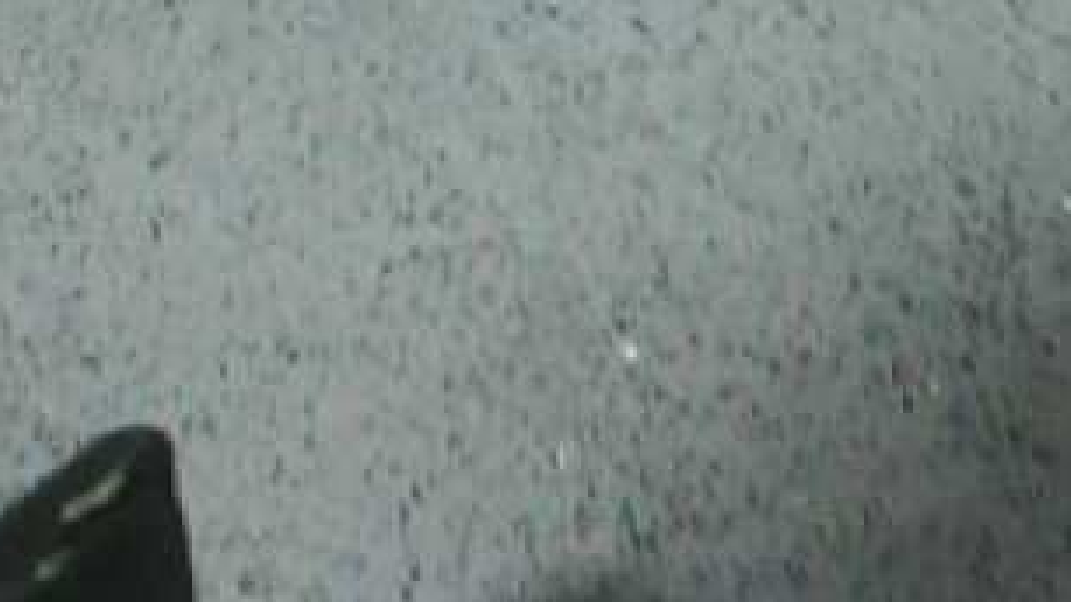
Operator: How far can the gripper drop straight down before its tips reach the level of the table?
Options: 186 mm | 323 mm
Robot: 186 mm
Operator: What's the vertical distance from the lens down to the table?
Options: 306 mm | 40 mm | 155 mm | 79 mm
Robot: 306 mm
